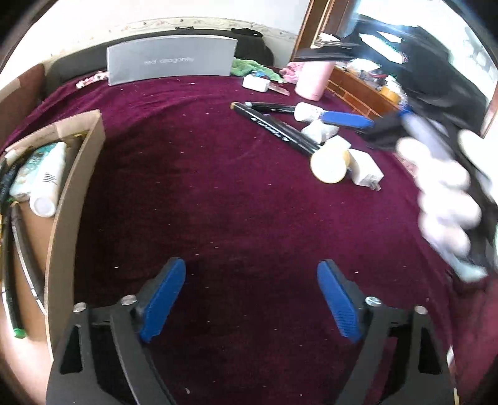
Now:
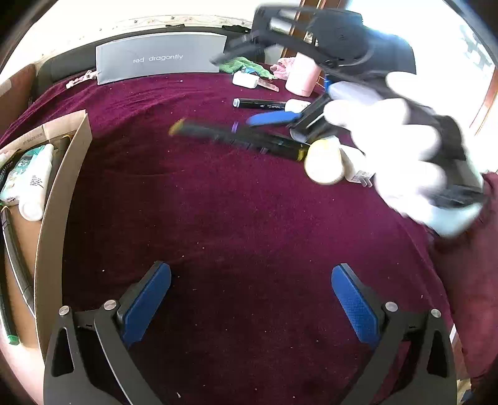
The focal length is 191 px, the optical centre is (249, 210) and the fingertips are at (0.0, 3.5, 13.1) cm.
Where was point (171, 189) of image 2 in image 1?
[184, 189]
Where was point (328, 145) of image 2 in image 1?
[334, 149]
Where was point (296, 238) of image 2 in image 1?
[307, 239]
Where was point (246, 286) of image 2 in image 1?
[258, 284]
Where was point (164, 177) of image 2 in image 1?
[178, 178]
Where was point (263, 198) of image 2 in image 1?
[275, 200]
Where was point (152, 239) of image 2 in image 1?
[166, 237]
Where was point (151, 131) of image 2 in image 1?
[164, 132]
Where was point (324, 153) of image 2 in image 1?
[330, 157]
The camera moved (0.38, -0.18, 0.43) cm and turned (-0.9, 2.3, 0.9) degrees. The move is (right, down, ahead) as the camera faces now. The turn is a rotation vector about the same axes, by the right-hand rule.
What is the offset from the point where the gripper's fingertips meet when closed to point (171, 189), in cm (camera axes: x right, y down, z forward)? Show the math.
Same point in image 1: (184, 189)
Lens distortion: small
Corrected for the turn = (184, 189) rotated by (0.9, -2.3, -0.9) degrees = (175, 187)
Shift in x = 175 - 171 = 4 px, too small to triangulate
Depth: about 14.3 cm
Right of the camera: about -6.3 cm
Down from the camera: about -1.7 cm
Offset = (right, down, depth) - fingertips = (-6.3, -1.7, 14.3) - (0.0, 3.5, 13.1) = (-6.3, -5.2, 1.2) cm
Between the fingers? no
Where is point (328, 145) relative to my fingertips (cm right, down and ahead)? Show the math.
Same point in image 1: (334, 149)
Lens distortion: too large to triangulate
Depth: about 17.6 cm
Right of the camera: about 8.1 cm
Down from the camera: about -6.7 cm
Offset = (right, down, depth) - fingertips = (8.1, -6.7, 17.6) - (0.0, 3.5, 13.1) = (8.1, -10.2, 4.5) cm
Between the fingers? no
